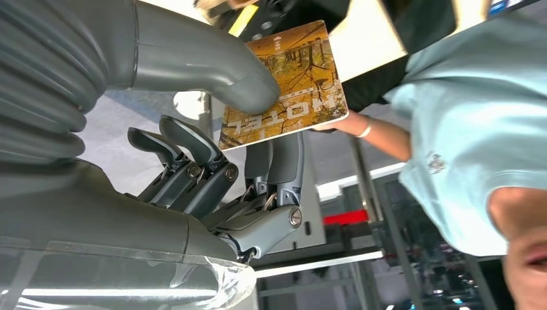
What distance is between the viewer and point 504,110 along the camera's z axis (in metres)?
0.473

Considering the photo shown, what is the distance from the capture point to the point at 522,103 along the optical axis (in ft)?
1.489

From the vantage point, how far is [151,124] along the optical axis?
5.750 feet

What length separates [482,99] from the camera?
0.497 metres

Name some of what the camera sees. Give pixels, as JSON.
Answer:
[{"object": "orange room key card", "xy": [284, 83]}]

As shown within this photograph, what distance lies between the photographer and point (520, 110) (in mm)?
457
